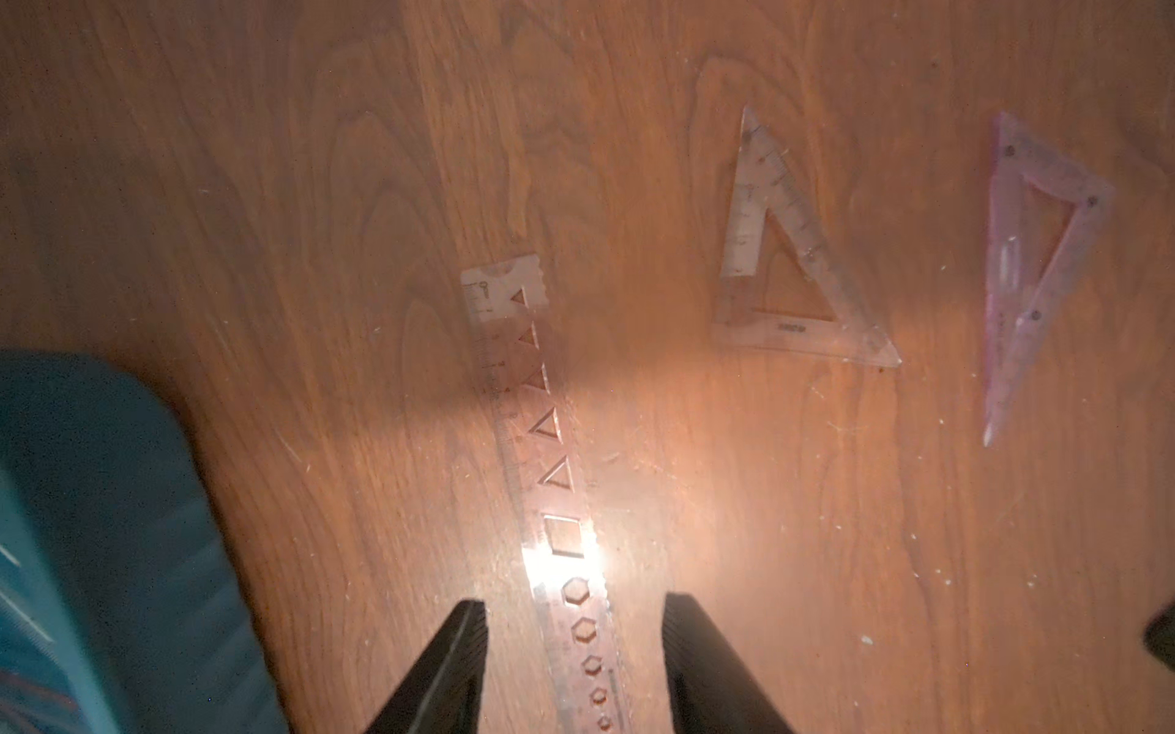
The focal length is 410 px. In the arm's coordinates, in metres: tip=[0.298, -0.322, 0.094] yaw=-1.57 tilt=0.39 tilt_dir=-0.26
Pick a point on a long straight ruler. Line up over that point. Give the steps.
Long straight ruler: pixel (546, 482)
Going straight down, the gripper lands at: (560, 480)
Offset right in the picture ≈ -0.006 m
Offset up in the picture ≈ -0.001 m
Picture right, in the arm's axes = (cos(yaw), sin(yaw)) = (cos(-1.57), sin(-1.57)) = (0.001, -1.000)
Picture up, in the arm's axes = (-sin(yaw), cos(yaw)) = (1.000, 0.001)
Move = offset right × picture right + offset up × picture up = -0.006 × (0.001, -1.000) + (-0.001) × (1.000, 0.001) = (-0.001, 0.006) m
New position = tip + move = (0.298, -0.322) + (-0.001, 0.006) = (0.297, -0.316) m
Length of the move = √((-0.001)² + 0.006²) = 0.006 m
Lined up to begin with (within 0.02 m)? 0.006 < 0.02, so yes
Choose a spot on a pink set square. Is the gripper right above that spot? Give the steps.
Pink set square: pixel (1005, 255)
Going straight down, the gripper lands at: (560, 480)
Offset right in the picture ≈ 0.193 m
Offset up in the picture ≈ 0.090 m
Picture right, in the arm's axes = (cos(yaw), sin(yaw)) = (cos(-1.57), sin(-1.57)) = (0.001, -1.000)
Picture up, in the arm's axes = (-sin(yaw), cos(yaw)) = (1.000, 0.001)
Move = offset right × picture right + offset up × picture up = 0.193 × (0.001, -1.000) + 0.090 × (1.000, 0.001) = (0.090, -0.193) m
New position = tip + move = (0.298, -0.322) + (0.090, -0.193) = (0.388, -0.515) m
Length of the move = √(0.090² + (-0.193)²) = 0.213 m
Lined up (within 0.02 m)? 0.213 ≥ 0.02, so no
